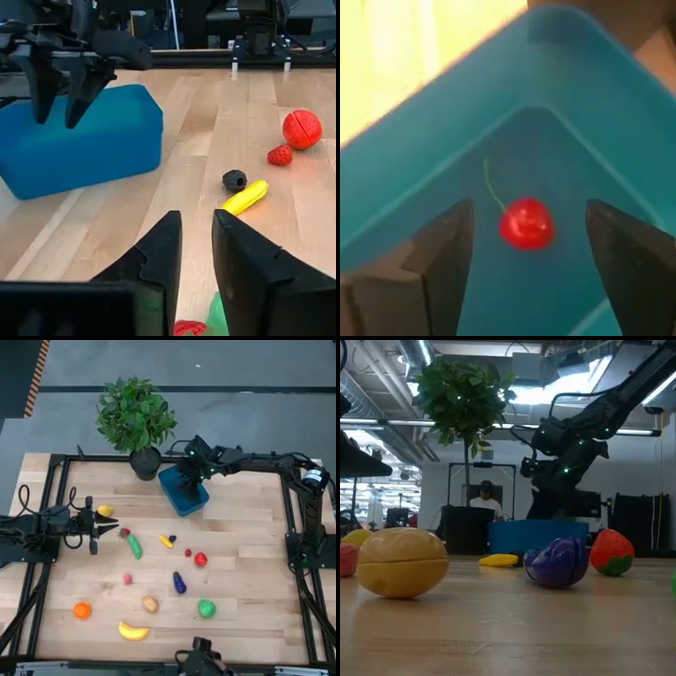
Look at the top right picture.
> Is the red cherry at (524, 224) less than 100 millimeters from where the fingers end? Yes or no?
yes
